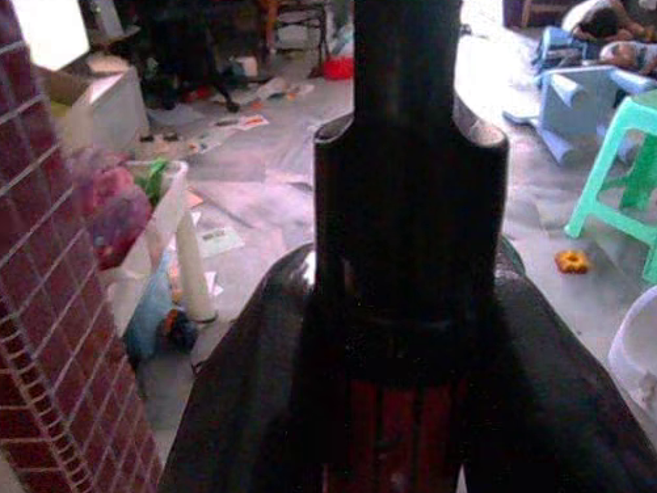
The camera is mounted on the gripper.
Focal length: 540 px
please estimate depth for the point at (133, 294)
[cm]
81.2 centimetres

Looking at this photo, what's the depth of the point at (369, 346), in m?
0.066 metres

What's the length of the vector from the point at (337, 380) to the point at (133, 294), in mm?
798 millimetres

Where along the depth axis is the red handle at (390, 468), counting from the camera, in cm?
7.5 centimetres

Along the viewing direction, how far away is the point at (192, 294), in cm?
117.9 centimetres

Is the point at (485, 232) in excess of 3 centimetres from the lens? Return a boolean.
True

